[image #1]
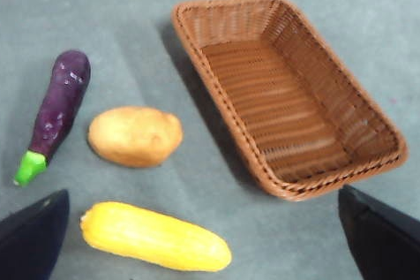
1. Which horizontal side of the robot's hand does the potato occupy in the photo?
left
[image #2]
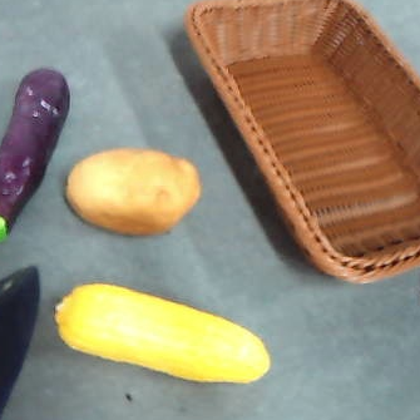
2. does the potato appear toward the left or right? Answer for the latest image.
left
